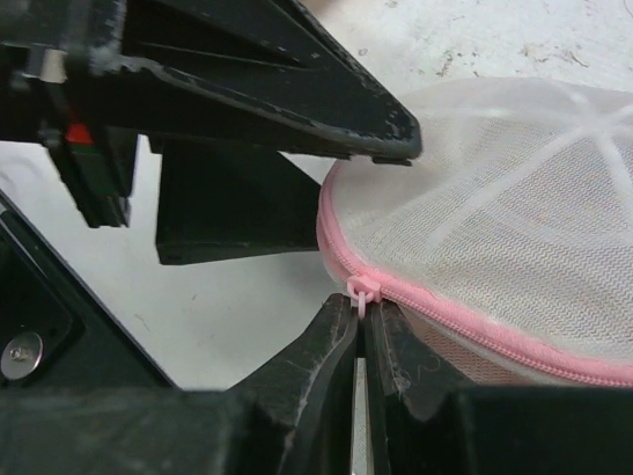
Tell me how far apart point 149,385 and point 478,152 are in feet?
0.766

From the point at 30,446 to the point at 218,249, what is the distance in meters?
0.160

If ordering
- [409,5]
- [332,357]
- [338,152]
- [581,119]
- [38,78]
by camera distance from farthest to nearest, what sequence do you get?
[409,5], [581,119], [338,152], [38,78], [332,357]

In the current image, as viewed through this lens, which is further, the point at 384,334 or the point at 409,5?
the point at 409,5

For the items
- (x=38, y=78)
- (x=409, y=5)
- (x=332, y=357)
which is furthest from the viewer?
(x=409, y=5)

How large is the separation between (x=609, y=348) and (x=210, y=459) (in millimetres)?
120

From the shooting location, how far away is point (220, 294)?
12.16 inches

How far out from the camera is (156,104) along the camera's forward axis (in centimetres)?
11.9

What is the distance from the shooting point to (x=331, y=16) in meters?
0.375

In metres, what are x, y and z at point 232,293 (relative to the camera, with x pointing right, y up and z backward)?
(-0.049, -0.033, -0.306)

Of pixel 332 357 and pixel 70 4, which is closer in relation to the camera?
pixel 332 357

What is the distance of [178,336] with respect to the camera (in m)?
0.307

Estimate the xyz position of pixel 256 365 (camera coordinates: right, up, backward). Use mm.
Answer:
(-33, -71, -283)

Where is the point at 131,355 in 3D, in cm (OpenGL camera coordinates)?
(-11.0, -7.1, -31.3)

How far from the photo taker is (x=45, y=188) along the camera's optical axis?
1.310 feet

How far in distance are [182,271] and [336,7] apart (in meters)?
0.223

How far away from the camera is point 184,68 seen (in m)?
0.129

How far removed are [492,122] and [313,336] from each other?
103mm

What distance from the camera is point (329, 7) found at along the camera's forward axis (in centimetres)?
37.9

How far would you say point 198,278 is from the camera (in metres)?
0.319

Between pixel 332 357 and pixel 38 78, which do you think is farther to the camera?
pixel 38 78

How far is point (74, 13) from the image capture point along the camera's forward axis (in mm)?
114

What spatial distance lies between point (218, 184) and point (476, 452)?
0.177 meters
